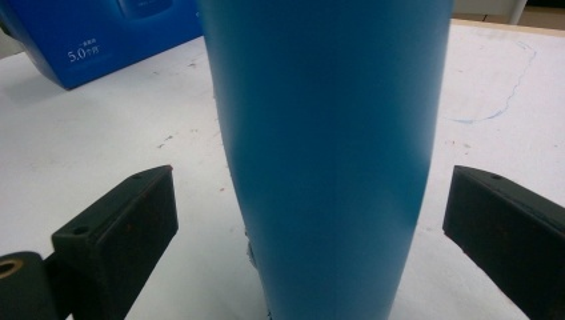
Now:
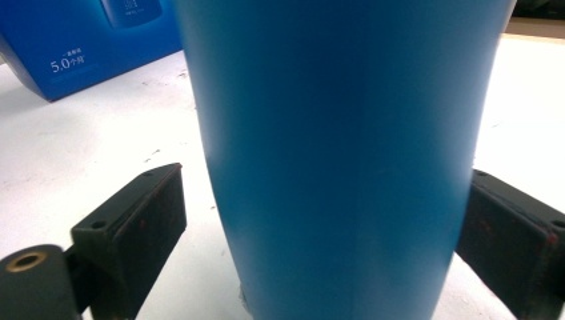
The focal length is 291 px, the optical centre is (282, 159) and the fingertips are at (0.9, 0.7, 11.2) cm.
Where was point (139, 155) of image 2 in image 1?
[153, 141]
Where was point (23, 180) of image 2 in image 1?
[47, 163]
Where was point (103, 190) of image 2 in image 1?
[120, 172]
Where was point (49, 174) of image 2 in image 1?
[71, 157]
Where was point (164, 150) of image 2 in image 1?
[176, 136]
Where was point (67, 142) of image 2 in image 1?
[85, 128]
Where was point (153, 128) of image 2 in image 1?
[165, 117]
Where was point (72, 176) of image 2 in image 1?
[92, 160]
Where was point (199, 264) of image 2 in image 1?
[211, 250]
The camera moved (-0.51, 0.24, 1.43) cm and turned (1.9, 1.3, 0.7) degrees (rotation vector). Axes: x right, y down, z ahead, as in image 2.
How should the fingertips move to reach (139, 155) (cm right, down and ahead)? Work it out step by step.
In image 1: (153, 141)
Lens distortion: small
Corrected for the turn = (153, 141) rotated by (-1.9, -1.3, -0.7) degrees = (145, 152)
Parallax in x = 145 - 139 = 6 px, too small to triangulate
Estimated depth ≈ 23.9 cm
Right of the camera = (x - centre x) × depth / focal length = (139 - 282) × 23.9 / 291 = -11.7 cm
Down from the camera = (y - centre y) × depth / focal length = (155 - 159) × 23.9 / 291 = -0.3 cm
From the fingertips = (right, down, depth) - fingertips = (-11.7, -0.3, 23.9) - (0.9, 0.7, 11.2) = (-12.6, -1.0, 12.7) cm
Would the fingertips close on that exact spot? no
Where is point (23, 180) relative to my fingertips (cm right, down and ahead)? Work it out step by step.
In image 1: (47, 163)
Lens distortion: small, but the point shifts too little to triangulate reliably
Estimated depth ≈ 23.5 cm
Right of the camera ≈ -21.1 cm
Down from the camera ≈ 1.7 cm
From the fingertips = (right, down, depth) - fingertips = (-21.1, 1.7, 23.5) - (0.9, 0.7, 11.2) = (-22.0, 1.0, 12.3) cm
Would the fingertips close on that exact spot? no
